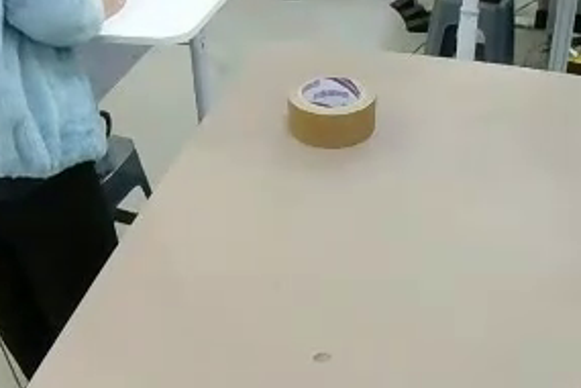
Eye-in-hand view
Tell me if the tape roll at 331,111 would slide into a 0.043 metres opening without touching the sides.
Answer: no
